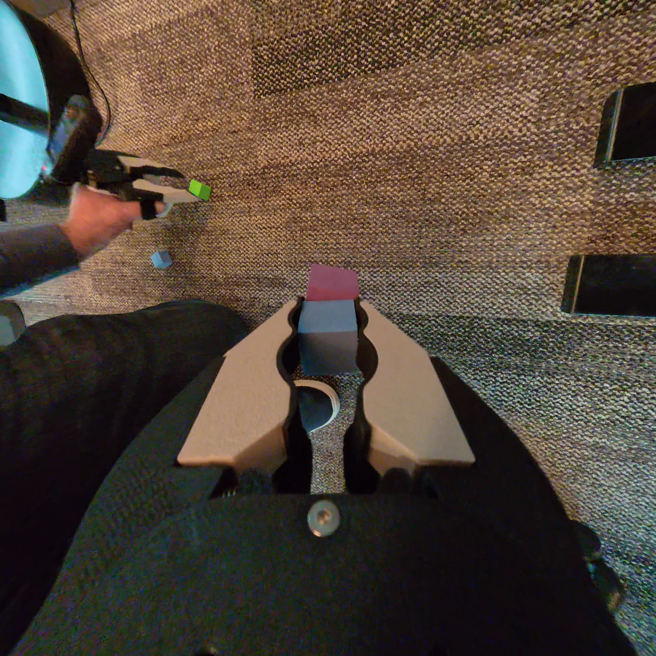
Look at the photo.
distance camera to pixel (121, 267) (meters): 0.66
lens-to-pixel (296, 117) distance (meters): 0.46
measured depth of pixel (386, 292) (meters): 0.47
